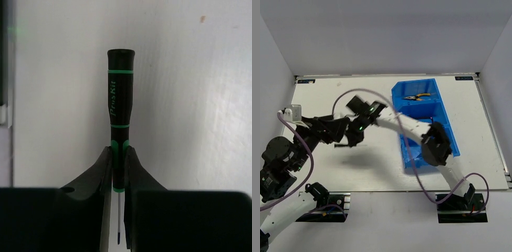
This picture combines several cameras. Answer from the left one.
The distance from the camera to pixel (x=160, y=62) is 21.0 cm.
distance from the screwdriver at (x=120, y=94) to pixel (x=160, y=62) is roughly 10.1 cm
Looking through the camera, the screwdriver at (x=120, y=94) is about 12.9 cm away.
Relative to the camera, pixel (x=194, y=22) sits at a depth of 19.7 cm.
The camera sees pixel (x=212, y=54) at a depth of 19.6 cm.
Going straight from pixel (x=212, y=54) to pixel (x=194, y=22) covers 3.6 cm.
